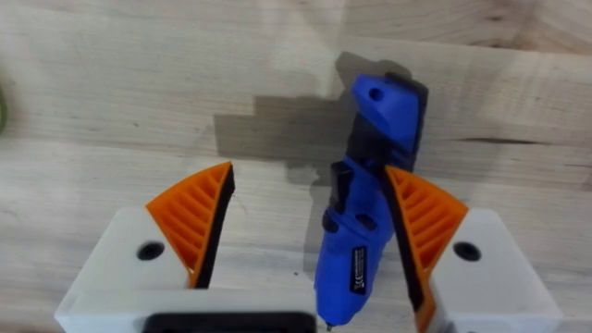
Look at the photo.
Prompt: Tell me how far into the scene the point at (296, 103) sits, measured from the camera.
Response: It's roughly 22.4 cm from the lens.

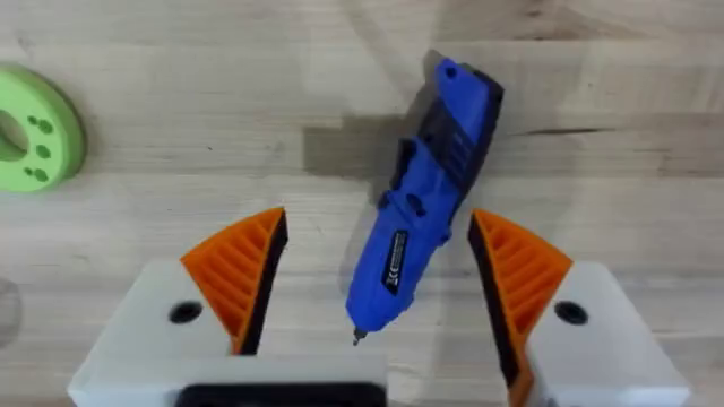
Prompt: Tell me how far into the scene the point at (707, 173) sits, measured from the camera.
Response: It's roughly 29.2 cm from the lens.

